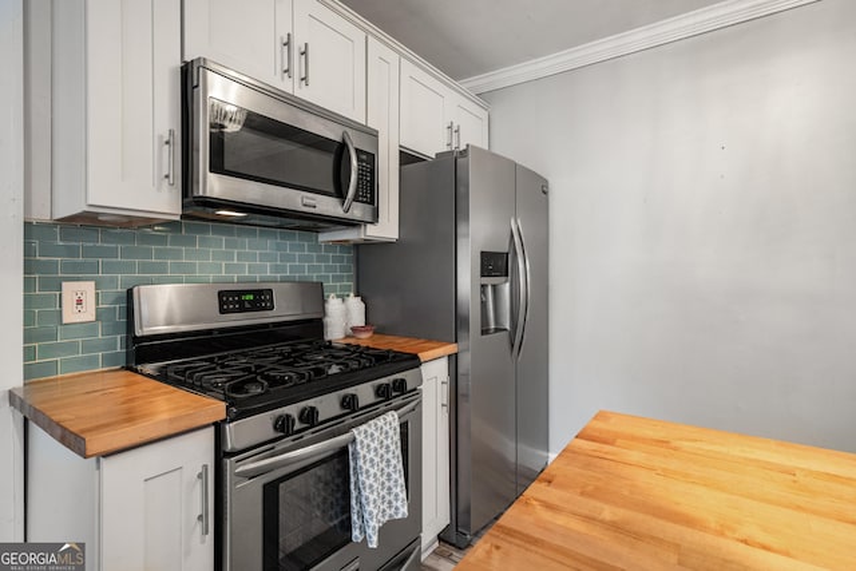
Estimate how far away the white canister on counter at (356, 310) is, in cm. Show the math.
Edges: (349, 294), (351, 331)
Real size: about 19.5 cm
Apparent size = sqrt((351 - 349)^2 + (331 - 294)^2) = 37 px
Focal length: about 440 px
Distance = focal length * real size / apparent size = 440 * 19.5 / 37 = 231.9 cm
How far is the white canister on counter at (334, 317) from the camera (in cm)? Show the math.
Edges: (333, 293), (337, 340)
Real size: about 23.6 cm
Apparent size = sqrt((337 - 333)^2 + (340 - 293)^2) = 47 px
Distance = focal length * real size / apparent size = 440 * 23.6 / 47 = 220.9 cm
